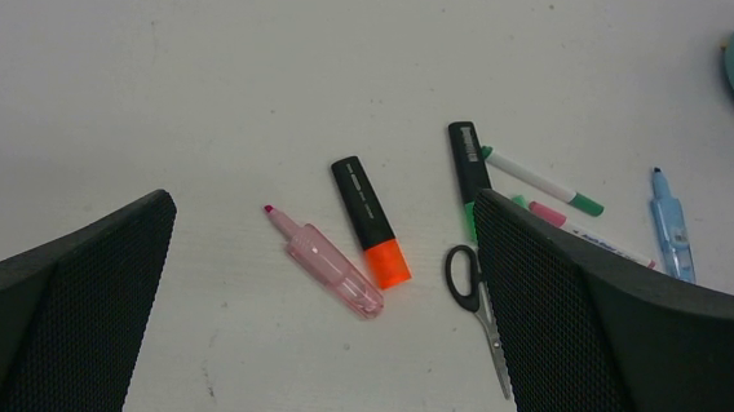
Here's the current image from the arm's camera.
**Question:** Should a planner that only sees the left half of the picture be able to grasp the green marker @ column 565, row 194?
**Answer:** no

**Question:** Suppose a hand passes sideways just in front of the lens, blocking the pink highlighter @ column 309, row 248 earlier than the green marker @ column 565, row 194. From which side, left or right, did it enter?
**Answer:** left

